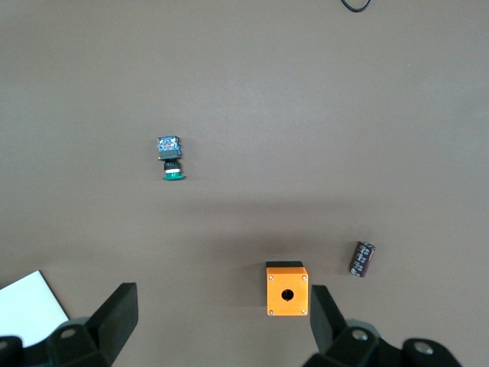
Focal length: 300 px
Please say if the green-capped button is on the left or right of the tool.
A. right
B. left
B
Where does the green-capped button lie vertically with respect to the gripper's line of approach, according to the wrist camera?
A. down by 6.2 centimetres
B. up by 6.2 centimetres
B
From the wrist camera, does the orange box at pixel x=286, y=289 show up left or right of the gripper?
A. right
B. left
A
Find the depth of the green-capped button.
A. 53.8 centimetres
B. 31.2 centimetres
A
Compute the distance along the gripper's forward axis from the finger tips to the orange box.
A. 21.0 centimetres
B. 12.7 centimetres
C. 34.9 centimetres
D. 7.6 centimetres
C
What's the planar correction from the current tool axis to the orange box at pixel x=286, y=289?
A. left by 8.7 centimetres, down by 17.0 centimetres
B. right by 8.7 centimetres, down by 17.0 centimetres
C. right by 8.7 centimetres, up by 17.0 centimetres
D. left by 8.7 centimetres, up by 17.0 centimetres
B
